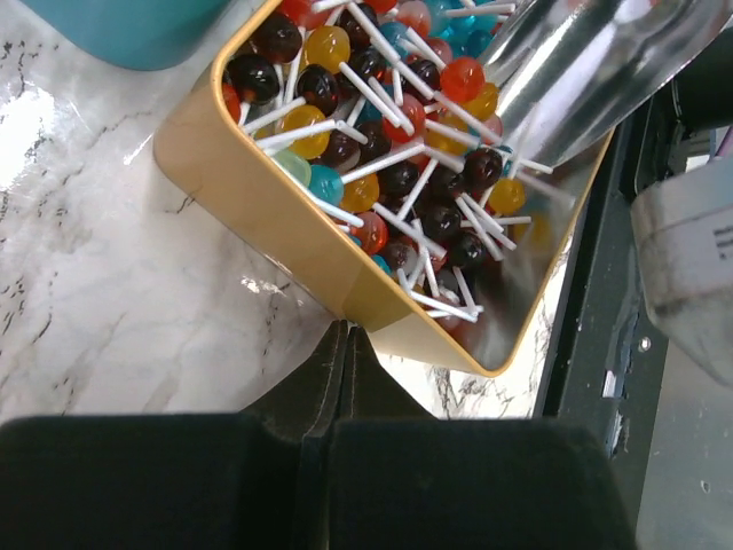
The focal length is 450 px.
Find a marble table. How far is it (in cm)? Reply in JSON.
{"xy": [92, 287], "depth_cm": 11.4}
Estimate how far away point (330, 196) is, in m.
0.132
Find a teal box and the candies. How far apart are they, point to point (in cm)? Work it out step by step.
Teal box: pixel (149, 23), depth: about 10.3 cm
Candies: pixel (378, 149), depth: about 14.2 cm
Offset in the image plane: about 5.7 cm
Depth offset = 14.2 - 10.3 = 3.9 cm
Straight-line distance = sqrt(offset in the image plane^2 + depth offset^2) = sqrt(5.7^2 + 3.9^2) = 6.9 cm
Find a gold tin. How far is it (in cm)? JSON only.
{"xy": [218, 149], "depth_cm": 9.8}
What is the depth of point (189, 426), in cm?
3.4
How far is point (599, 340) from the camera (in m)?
0.277
